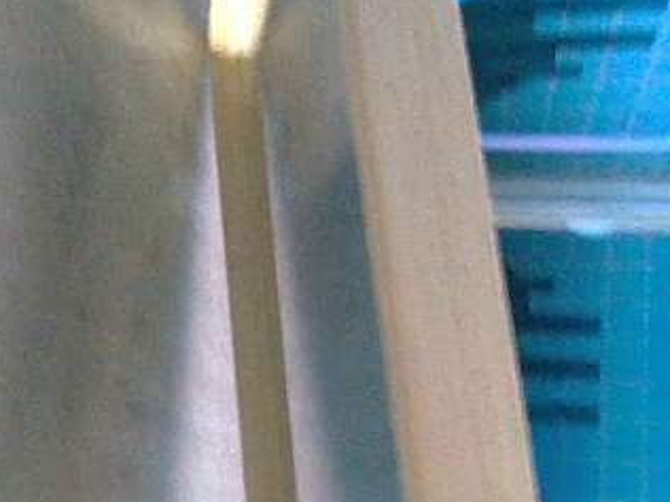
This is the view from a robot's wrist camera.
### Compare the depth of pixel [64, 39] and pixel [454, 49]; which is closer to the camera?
pixel [454, 49]

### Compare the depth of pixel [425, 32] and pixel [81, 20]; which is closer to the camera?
pixel [425, 32]

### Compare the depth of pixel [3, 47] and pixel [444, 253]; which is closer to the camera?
pixel [444, 253]

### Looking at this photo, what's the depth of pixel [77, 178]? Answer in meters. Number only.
0.373

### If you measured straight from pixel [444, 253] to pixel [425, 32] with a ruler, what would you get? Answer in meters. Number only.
0.050

